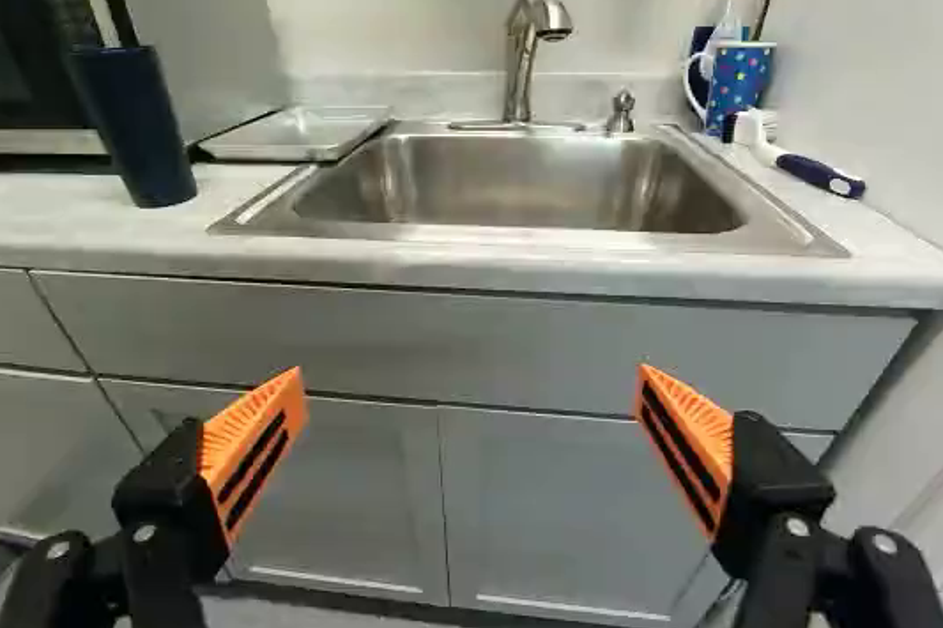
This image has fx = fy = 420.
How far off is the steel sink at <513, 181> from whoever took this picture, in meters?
0.747 m

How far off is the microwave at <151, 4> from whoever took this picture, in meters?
0.497 m

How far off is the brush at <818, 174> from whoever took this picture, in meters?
0.478 m

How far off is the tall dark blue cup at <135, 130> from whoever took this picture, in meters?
0.422 m

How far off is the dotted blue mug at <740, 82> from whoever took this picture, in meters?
0.624 m

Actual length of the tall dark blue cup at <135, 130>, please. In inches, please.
6.2 in

